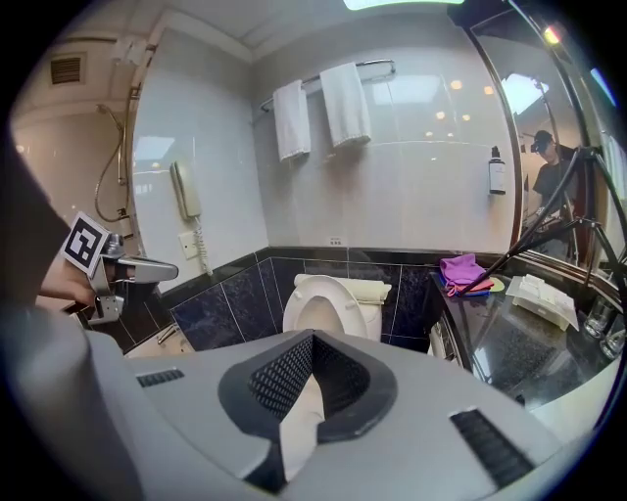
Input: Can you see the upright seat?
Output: Yes.
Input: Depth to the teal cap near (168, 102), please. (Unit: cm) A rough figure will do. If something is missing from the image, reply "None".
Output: None
